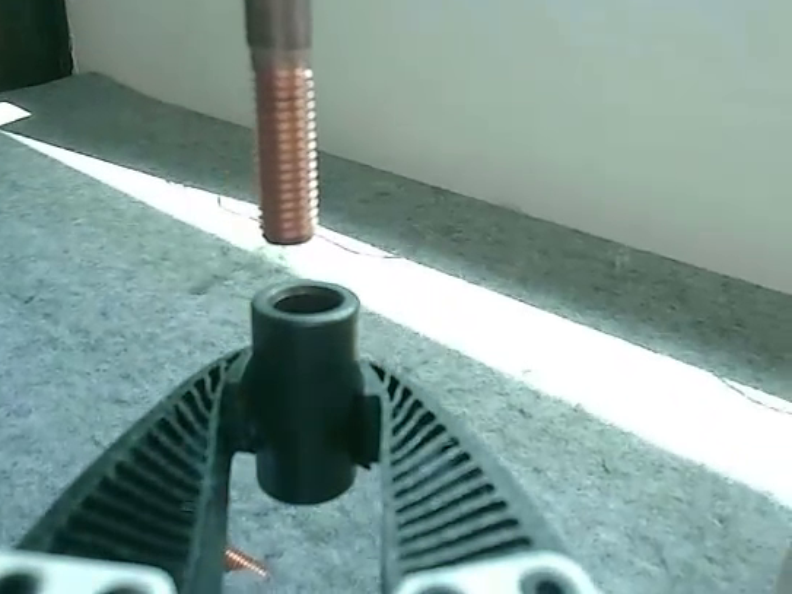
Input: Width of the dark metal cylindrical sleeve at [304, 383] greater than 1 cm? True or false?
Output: true
